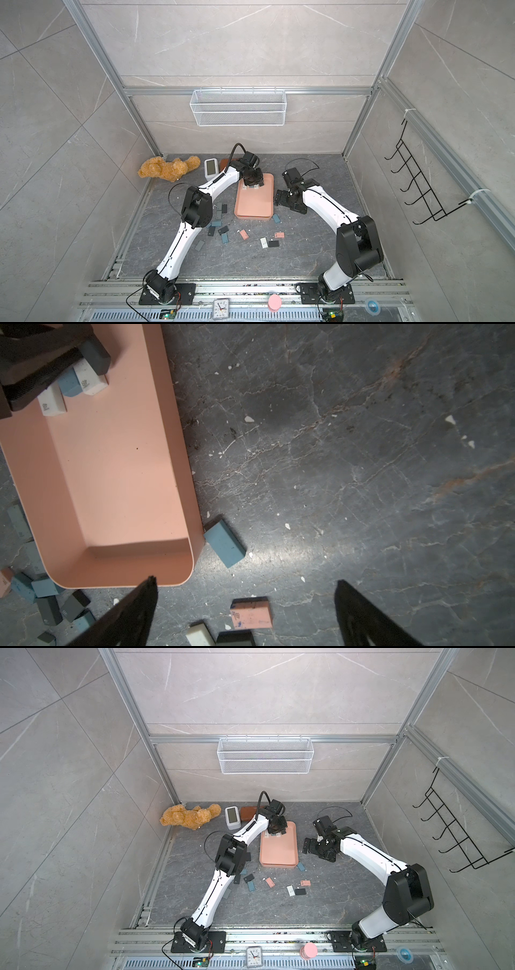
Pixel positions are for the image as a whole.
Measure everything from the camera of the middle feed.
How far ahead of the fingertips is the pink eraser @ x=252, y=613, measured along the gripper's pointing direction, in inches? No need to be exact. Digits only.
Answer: 2
